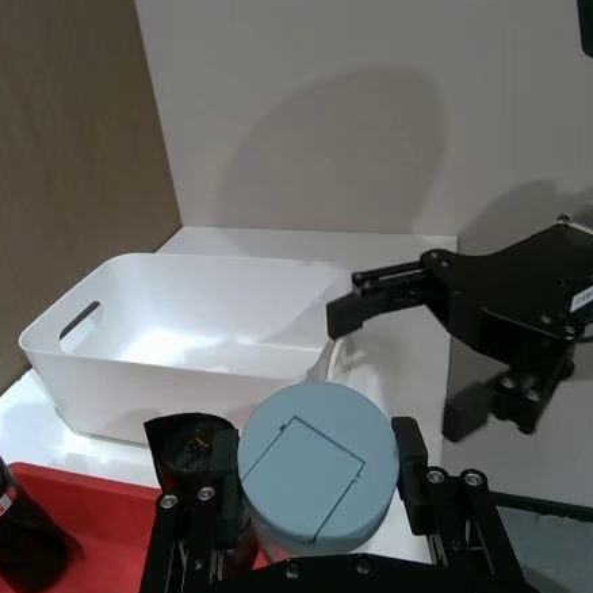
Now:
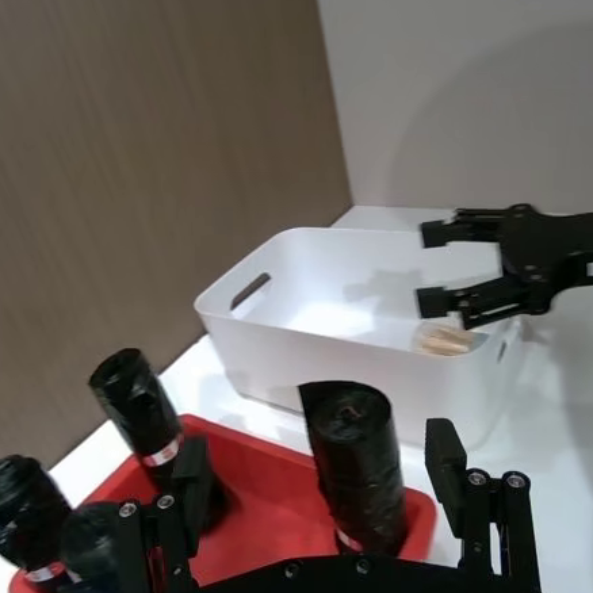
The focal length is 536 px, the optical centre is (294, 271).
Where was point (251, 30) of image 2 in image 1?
[69, 48]
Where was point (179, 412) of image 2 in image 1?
[7, 461]
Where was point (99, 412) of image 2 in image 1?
out of view
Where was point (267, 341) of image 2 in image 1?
[103, 375]
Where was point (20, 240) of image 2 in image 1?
out of view
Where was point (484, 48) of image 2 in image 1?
[300, 82]
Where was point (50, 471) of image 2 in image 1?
out of view
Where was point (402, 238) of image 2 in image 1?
[240, 264]
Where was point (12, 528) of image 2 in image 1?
out of view
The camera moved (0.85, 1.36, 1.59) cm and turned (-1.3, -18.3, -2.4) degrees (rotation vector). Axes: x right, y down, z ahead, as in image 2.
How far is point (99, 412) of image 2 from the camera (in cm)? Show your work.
Match in image 1: out of view, so can't triangulate
Depth ≈ 58.7 cm
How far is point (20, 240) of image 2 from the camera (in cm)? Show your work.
Match in image 1: out of view, so can't triangulate
Depth ≈ 49.7 cm
